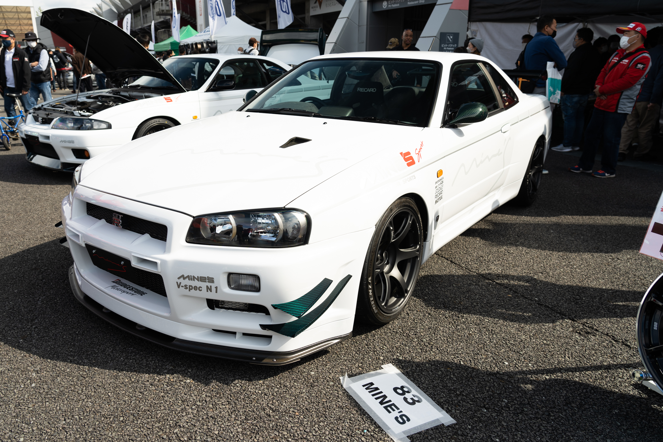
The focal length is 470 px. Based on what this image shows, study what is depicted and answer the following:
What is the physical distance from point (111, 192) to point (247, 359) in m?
1.05

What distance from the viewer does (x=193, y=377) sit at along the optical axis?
7.25 ft

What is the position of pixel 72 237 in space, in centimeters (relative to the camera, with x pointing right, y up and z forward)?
(-135, -9, 247)

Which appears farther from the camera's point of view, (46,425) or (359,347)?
(359,347)

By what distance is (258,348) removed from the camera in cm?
212

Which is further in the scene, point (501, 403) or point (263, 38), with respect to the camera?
point (263, 38)

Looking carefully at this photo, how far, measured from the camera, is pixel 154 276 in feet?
7.16

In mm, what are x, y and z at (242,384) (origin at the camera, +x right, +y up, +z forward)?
(-412, -754, 2186)

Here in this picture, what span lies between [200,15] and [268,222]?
122ft

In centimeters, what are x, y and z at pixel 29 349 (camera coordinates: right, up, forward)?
(-152, -64, 238)

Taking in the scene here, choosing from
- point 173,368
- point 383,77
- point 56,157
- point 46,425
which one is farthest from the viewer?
point 56,157

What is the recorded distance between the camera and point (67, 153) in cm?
538

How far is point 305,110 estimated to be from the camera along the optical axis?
3.34 m

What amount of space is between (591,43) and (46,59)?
9.37 meters

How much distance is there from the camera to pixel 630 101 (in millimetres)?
5801

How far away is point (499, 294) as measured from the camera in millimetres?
3154

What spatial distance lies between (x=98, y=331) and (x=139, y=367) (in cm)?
45

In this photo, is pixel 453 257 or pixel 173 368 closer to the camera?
pixel 173 368

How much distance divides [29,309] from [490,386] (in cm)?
255

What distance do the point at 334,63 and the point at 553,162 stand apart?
4.97m

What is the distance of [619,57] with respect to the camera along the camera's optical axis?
225 inches

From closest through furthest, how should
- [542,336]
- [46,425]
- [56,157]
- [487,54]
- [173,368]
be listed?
1. [46,425]
2. [173,368]
3. [542,336]
4. [56,157]
5. [487,54]

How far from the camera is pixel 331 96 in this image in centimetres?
342
